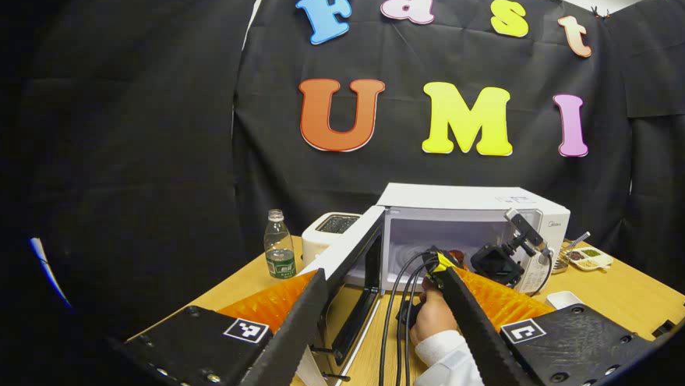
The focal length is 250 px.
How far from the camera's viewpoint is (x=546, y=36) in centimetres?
56.4

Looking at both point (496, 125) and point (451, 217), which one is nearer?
point (451, 217)

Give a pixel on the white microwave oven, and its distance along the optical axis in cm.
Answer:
[473, 209], 39.5 cm

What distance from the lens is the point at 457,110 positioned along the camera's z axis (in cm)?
74.1

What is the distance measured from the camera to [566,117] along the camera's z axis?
0.603m

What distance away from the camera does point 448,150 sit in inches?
30.16

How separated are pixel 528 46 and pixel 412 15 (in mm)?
507

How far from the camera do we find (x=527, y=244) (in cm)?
33.7

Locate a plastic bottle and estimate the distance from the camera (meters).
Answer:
(279, 244), 0.469 meters

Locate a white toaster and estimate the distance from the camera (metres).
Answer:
(330, 232), 0.513 metres

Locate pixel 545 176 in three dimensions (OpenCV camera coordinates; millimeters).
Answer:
(716, -42, 673)

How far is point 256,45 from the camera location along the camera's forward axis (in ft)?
2.620

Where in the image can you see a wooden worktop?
[621, 302]

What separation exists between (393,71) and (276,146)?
1.682ft

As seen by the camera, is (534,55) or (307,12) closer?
(534,55)

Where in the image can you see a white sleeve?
(453,373)

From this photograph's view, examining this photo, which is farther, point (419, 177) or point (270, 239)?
point (419, 177)

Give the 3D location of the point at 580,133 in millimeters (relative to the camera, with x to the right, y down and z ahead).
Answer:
(895, -225, 593)

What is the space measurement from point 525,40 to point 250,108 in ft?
3.759

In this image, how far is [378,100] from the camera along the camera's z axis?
30.94 inches

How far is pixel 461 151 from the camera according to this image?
29.84 inches

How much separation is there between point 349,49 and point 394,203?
699 mm
